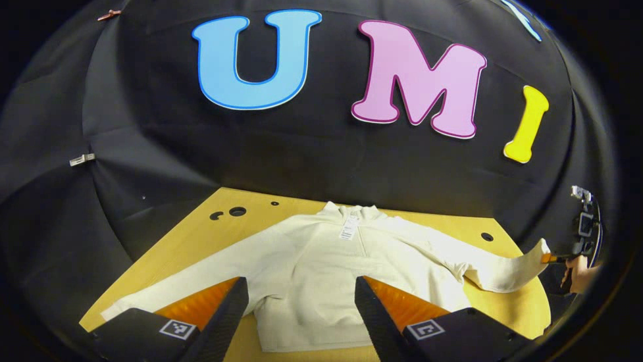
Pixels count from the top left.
[request] How far does the camera sit from point <270, 305>? (in centimeters)
[reply] Point <270, 305> appears at a camera distance of 30.1 cm.
[request] Measured from the camera, is the black cloth wall near <303, 163> farther than point <221, 76>? (Y/N)
[reply] Y.
[request] Taking depth into account, what's the distance between the black cloth wall near <303, 163> and point <459, 143>? (in centimeters)
[reply] The distance from the black cloth wall near <303, 163> to point <459, 143> is 44.1 cm.
[request] Please tell me the depth of point <471, 145> as seen from the camera. (in centimeters)
[reply] Looking through the camera, point <471, 145> is about 46.7 cm away.
[request] distance camera point <444, 73>
(in centimeters)
[reply] The camera's distance to point <444, 73> comes out to 36.9 cm.
[request] Report the depth value at point <459, 143>. (in centimeters)
[reply] The camera sees point <459, 143> at a depth of 47.2 cm.
[request] Give the depth of point <374, 168> relative to the camera. (in centimeters)
[reply] Point <374, 168> has a depth from the camera of 57.2 cm.
